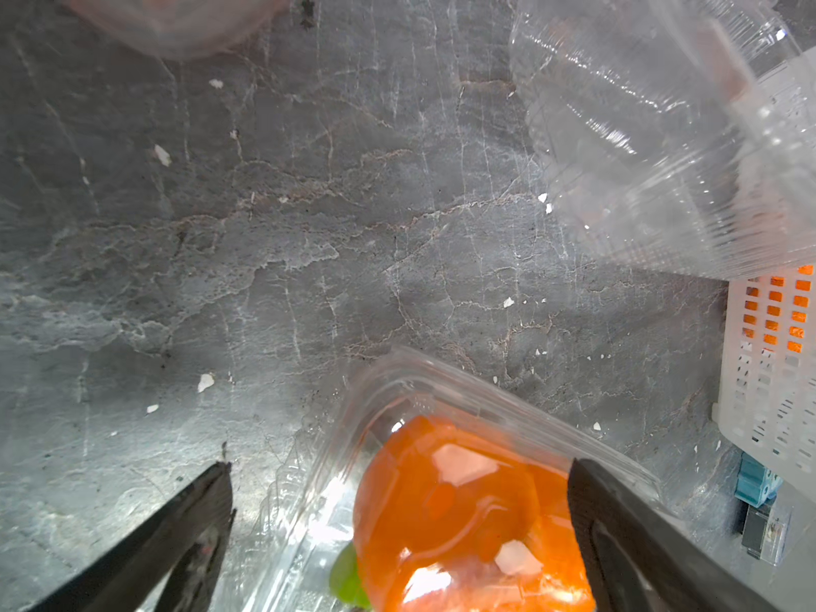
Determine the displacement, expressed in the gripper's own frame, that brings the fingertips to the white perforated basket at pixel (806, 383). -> 28.0 cm right, 7.2 cm down and 12.2 cm forward
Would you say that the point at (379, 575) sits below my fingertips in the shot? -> yes
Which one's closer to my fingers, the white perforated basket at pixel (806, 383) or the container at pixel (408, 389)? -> container
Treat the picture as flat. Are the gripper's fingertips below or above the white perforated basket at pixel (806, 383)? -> below
